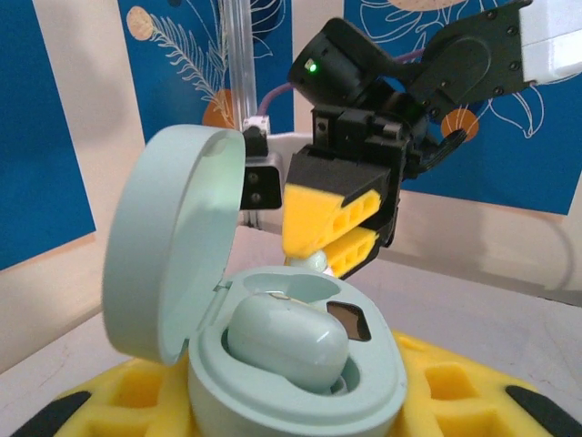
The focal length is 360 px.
* **lens-to-point at <207, 96> distance:** 746 mm
* **closer: the point at <211, 105> or the mint charging case located at <382, 387>:** the mint charging case located at <382, 387>
* **camera-to-point at <480, 83> distance:** 248 mm
* **distance from camera to the point at <35, 252>:** 507 mm
* **depth diff the point at <33, 396> - the point at <311, 283>:** 344 mm
